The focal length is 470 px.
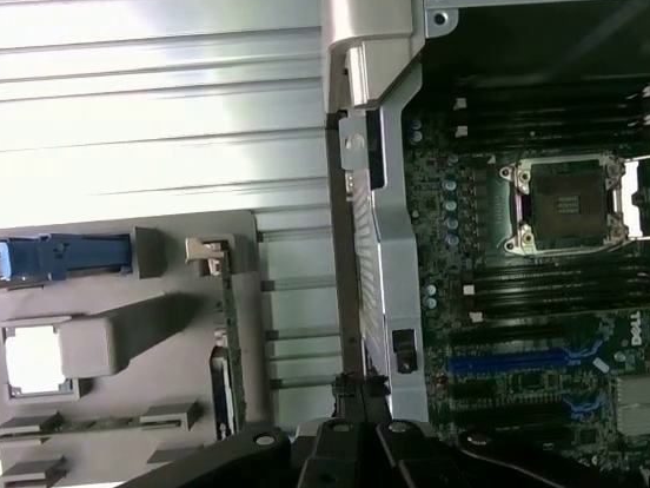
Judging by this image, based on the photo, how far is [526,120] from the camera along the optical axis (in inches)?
13.82

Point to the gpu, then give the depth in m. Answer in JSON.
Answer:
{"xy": [226, 344], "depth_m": 0.291}

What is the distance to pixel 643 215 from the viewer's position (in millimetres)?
350

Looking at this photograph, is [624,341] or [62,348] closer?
[62,348]

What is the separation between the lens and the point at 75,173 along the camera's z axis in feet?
1.233

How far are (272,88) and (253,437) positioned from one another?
31.8cm

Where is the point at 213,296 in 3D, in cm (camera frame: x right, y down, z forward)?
(-8.8, 4.2, 36.9)

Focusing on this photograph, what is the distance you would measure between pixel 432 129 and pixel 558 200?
0.111m

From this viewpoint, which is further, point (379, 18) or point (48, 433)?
point (48, 433)

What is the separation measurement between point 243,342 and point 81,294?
133 millimetres

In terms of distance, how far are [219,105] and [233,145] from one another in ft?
0.110

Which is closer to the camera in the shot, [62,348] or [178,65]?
[62,348]

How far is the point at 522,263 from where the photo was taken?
352 millimetres

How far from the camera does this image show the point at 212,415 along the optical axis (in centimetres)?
36.9

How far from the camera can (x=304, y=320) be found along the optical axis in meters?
0.373

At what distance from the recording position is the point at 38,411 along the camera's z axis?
1.196 ft

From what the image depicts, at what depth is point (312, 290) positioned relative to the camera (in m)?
0.373

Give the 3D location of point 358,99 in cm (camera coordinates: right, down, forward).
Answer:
(1.6, -6.6, 21.5)
